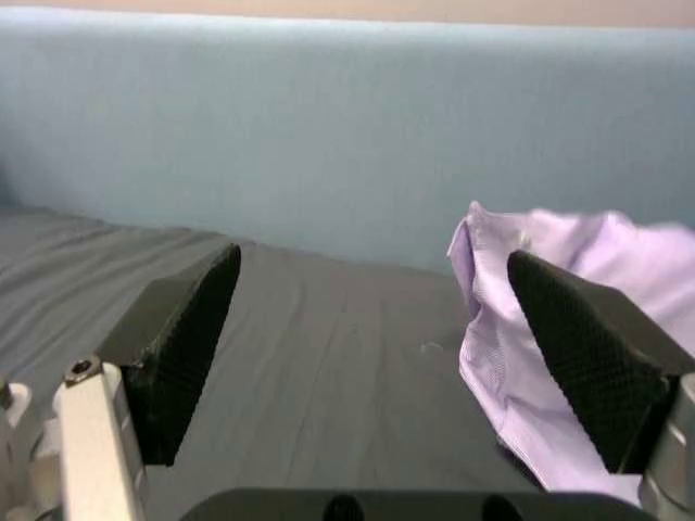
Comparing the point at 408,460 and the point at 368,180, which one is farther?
the point at 368,180

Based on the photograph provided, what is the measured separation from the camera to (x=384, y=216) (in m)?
0.678

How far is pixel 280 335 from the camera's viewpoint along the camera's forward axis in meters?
0.452

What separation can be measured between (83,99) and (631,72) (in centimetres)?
100.9

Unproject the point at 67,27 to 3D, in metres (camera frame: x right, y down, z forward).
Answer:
(-0.547, -0.349, 0.691)

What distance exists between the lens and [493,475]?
12.68 inches

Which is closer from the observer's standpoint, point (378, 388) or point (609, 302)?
point (609, 302)

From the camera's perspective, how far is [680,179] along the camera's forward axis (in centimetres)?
57.5

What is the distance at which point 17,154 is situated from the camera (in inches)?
30.93

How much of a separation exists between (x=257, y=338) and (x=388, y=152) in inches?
13.99

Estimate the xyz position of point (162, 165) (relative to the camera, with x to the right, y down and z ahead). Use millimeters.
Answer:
(-379, -151, 730)

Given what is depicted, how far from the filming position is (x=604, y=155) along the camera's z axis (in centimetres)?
58.5

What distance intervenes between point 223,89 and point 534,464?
659 millimetres

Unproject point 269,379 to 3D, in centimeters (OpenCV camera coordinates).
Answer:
(-8.4, 9.9, 39.5)

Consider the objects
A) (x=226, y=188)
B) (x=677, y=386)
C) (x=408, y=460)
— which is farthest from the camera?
(x=226, y=188)

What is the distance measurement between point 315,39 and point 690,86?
597mm

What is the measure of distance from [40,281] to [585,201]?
887mm

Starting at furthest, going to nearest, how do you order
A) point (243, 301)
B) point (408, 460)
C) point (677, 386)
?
point (243, 301) > point (408, 460) > point (677, 386)

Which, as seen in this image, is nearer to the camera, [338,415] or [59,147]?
[338,415]

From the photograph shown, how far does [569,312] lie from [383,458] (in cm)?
26.5

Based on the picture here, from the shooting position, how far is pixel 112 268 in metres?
0.556

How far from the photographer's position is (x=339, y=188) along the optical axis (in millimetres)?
678

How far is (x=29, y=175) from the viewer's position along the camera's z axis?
79.5 centimetres
